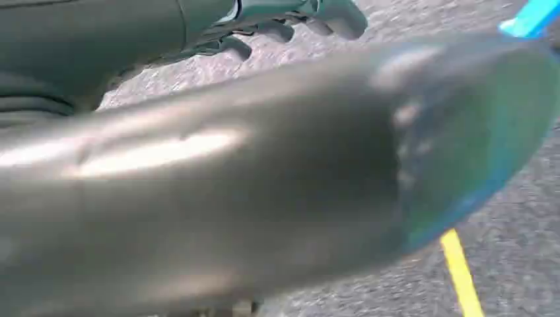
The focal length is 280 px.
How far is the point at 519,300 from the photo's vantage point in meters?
0.429

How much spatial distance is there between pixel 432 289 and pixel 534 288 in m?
0.144

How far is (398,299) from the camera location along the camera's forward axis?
46.2 centimetres

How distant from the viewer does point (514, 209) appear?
44.7 cm

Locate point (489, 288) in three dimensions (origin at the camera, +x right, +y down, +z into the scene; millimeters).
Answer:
(320, 203, 439)

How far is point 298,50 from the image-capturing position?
22.11 inches

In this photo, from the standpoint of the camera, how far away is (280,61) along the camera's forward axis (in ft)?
1.857

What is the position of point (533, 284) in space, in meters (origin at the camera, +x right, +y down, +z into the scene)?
(0.381, 0.191, 0.428)

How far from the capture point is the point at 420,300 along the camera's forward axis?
17.94 inches

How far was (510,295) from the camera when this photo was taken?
1.418 ft

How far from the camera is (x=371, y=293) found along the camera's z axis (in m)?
0.472

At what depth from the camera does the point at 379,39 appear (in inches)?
20.85

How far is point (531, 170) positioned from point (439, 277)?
0.746ft

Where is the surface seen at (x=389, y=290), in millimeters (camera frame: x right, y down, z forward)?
(174, 217, 467)

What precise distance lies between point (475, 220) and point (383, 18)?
1.303ft
